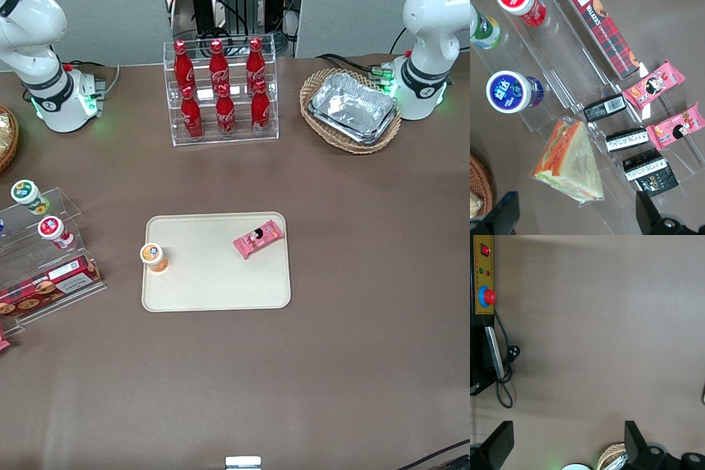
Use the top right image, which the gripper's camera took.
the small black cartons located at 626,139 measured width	33 millimeters.
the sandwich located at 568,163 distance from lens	260 millimeters.
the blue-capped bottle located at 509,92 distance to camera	254 millimeters.
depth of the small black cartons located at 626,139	347 millimeters.
